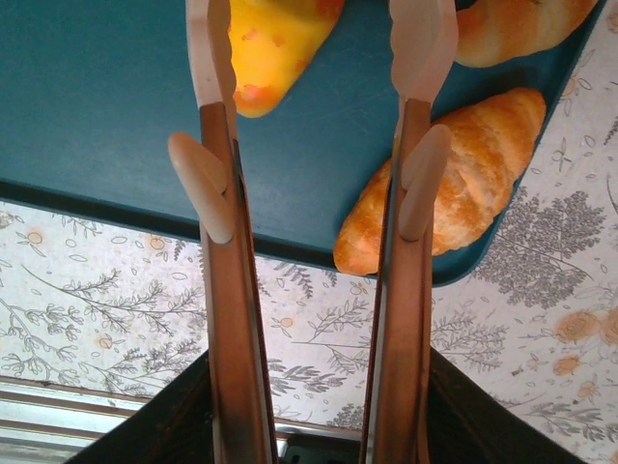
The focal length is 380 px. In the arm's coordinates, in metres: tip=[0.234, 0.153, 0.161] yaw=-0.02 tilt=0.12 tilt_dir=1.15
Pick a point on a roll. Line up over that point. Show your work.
Roll: at (266, 34)
Going straight down, the gripper lands at: (303, 204)
Error right in the picture: about -0.015 m
Error up in the picture: about 0.090 m
Picture right, in the arm's axes = (cos(yaw), sin(yaw)) = (cos(-0.02), sin(-0.02)) = (1.000, -0.020)
Picture up, in the arm's axes = (-sin(yaw), cos(yaw)) = (0.020, 1.000)
Move = error right * picture right + error up * picture up = -0.015 * (1.000, -0.020) + 0.090 * (0.020, 1.000) = (-0.013, 0.090) m
Target = tip + move = (0.234, 0.153) + (-0.013, 0.090) = (0.221, 0.243) m
Distance to move = sqrt((-0.013)^2 + 0.090^2) = 0.091 m
Lined up before the move (within 0.02 m)? 0.091 >= 0.02, so no
